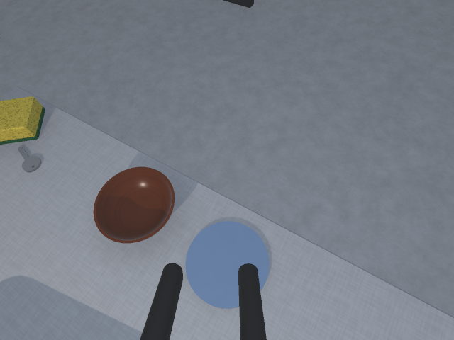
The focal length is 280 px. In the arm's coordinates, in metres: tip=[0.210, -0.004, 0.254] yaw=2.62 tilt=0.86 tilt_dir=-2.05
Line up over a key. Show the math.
Key: at (29, 161)
Going straight down, the gripper lands at: (229, 298)
Error right in the image ≈ -0.283 m
Error up in the image ≈ 0.173 m
Image right, in the arm's axes = (cos(yaw), sin(yaw)) = (cos(2.62), sin(2.62)) = (-0.867, 0.498)
Image up, in the arm's axes = (-sin(yaw), cos(yaw)) = (-0.498, -0.867)
Move = error right × image right + error up × image up = -0.283 × (-0.867, 0.498) + 0.173 × (-0.498, -0.867) = (0.159, -0.291) m
Goal = tip + move = (0.210, -0.004) + (0.159, -0.291) = (0.369, -0.295) m
Length of the move = √(0.159² + (-0.291)²) = 0.332 m
Lined up to begin with (within 0.02 m)? 0.332 ≥ 0.02, so no
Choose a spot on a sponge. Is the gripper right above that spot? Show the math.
Sponge: at (20, 120)
Going straight down, the gripper lands at: (229, 298)
Error right in the image ≈ -0.296 m
Error up in the image ≈ 0.227 m
Image right, in the arm's axes = (cos(yaw), sin(yaw)) = (cos(2.62), sin(2.62)) = (-0.867, 0.498)
Image up, in the arm's axes = (-sin(yaw), cos(yaw)) = (-0.498, -0.867)
Move = error right × image right + error up × image up = -0.296 × (-0.867, 0.498) + 0.227 × (-0.498, -0.867) = (0.144, -0.344) m
Goal = tip + move = (0.210, -0.004) + (0.144, -0.344) = (0.354, -0.348) m
Length of the move = √(0.144² + (-0.344)²) = 0.373 m
Lined up (within 0.02 m)? 0.373 ≥ 0.02, so no
